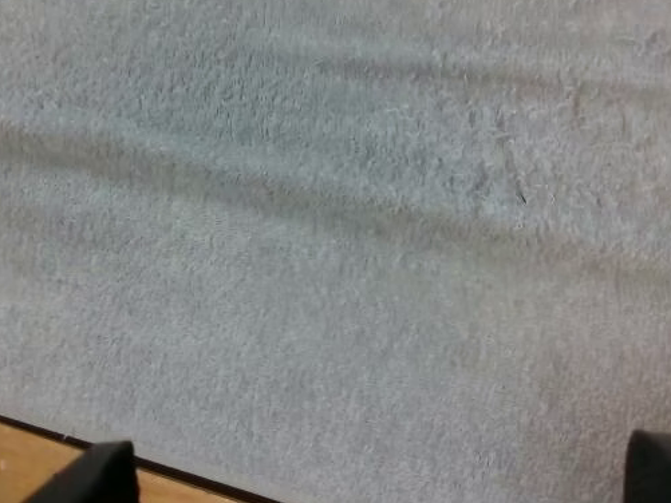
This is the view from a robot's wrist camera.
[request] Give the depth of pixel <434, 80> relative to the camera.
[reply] 37.5 cm.
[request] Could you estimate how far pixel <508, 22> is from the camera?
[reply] 36.5 cm.
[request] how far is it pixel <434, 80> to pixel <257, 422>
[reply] 18.0 cm.
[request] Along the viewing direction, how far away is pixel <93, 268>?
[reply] 43.3 cm.
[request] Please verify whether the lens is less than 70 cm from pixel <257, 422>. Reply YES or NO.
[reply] YES.
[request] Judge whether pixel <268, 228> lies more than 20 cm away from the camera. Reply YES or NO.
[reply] YES.
